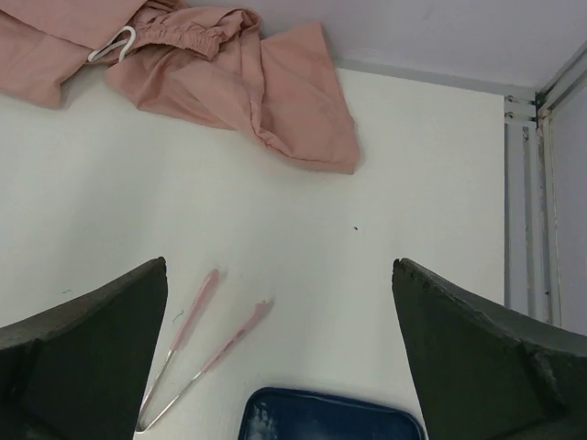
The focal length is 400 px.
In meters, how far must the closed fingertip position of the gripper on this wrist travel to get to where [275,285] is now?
0.318

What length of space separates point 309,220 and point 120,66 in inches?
13.01

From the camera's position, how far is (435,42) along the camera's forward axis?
55.8 cm

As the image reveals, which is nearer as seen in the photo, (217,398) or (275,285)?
(217,398)

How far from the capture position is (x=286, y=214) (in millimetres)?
495

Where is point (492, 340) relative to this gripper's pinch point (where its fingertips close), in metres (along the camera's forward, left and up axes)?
(-0.071, -0.045, -0.006)

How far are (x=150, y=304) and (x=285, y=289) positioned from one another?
13.30 inches

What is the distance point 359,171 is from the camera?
52.0 centimetres

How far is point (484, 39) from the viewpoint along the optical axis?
1.773 ft

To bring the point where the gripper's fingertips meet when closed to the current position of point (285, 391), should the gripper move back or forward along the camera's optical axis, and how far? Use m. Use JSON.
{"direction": "forward", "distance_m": 0.264}

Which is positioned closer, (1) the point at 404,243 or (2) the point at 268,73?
(1) the point at 404,243

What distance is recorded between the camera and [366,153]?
531mm

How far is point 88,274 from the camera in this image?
461mm

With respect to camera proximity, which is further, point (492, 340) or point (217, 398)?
point (217, 398)

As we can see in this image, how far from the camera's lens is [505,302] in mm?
471

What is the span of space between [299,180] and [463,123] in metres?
0.245

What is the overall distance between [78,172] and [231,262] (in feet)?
0.785

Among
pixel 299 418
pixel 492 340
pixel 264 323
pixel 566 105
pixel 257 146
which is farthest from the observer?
pixel 566 105

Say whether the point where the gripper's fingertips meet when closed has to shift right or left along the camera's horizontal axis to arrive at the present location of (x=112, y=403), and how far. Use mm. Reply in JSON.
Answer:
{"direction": "left", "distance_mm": 41}

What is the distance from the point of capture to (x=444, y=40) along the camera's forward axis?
0.553 m

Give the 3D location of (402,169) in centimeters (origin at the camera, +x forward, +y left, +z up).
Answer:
(52.4, -14.2, 6.7)

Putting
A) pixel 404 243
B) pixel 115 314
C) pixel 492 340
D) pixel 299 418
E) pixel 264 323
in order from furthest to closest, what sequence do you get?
pixel 404 243, pixel 264 323, pixel 299 418, pixel 115 314, pixel 492 340

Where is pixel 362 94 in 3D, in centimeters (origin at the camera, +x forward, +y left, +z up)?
(56.7, -9.8, 17.8)

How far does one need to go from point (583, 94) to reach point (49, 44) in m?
0.719

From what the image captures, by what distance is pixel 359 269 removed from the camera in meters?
0.472

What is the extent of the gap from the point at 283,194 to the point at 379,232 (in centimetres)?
12.7

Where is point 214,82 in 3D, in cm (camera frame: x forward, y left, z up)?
(50.6, 10.2, 17.7)
